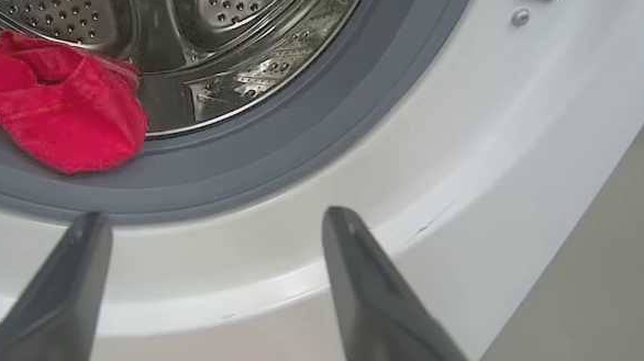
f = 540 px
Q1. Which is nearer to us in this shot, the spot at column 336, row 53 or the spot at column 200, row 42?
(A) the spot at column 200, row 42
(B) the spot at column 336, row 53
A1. B

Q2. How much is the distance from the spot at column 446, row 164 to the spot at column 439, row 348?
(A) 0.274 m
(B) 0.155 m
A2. A

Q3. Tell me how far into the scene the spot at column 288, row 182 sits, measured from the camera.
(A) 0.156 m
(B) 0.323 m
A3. B

